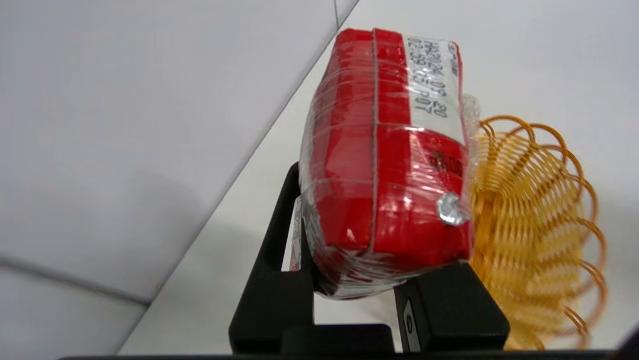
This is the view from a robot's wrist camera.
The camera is 27.8 cm above the table.
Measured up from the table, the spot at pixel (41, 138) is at 16.6 cm.
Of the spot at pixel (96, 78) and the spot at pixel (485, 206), the spot at pixel (485, 206) is lower.
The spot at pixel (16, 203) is 15.0 cm above the table.
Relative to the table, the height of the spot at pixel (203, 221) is 0.0 cm.
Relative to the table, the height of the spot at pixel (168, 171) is 7.9 cm.
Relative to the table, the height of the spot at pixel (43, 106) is 17.7 cm.
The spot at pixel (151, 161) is 9.9 cm above the table.
